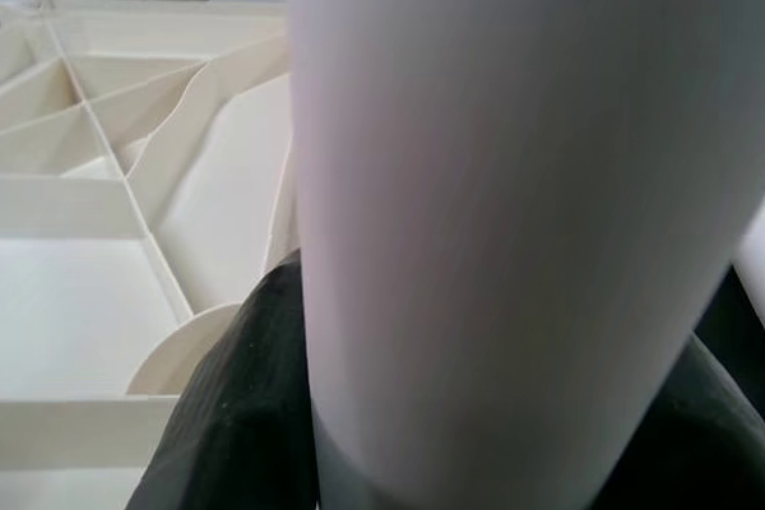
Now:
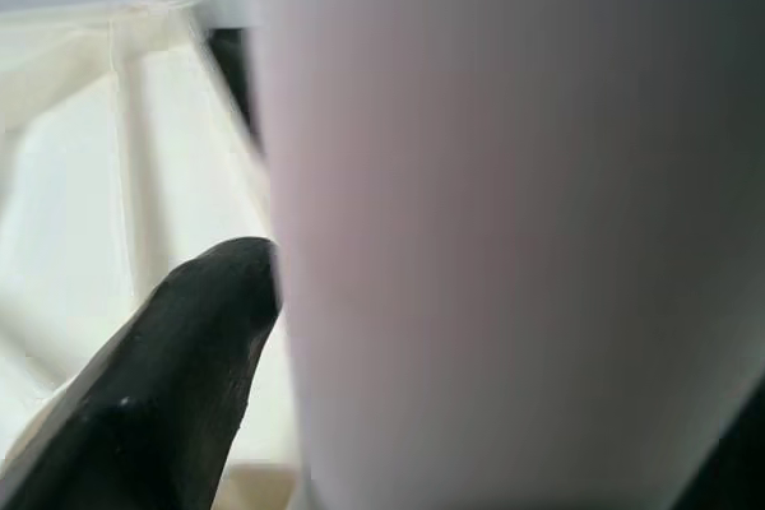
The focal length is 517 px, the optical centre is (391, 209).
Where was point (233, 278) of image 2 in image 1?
on the gripper
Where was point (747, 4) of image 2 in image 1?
out of view
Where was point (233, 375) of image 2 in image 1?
on the gripper
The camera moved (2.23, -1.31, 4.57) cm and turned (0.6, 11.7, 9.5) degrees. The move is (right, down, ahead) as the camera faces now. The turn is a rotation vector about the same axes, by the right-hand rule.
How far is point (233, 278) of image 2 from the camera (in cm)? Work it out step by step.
Same point in image 1: it moves with the camera, so can't triangulate
Estimated depth ≈ 7.4 cm
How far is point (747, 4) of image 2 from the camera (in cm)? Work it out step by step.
Same point in image 1: out of view, so can't triangulate
Estimated depth ≈ 4.0 cm
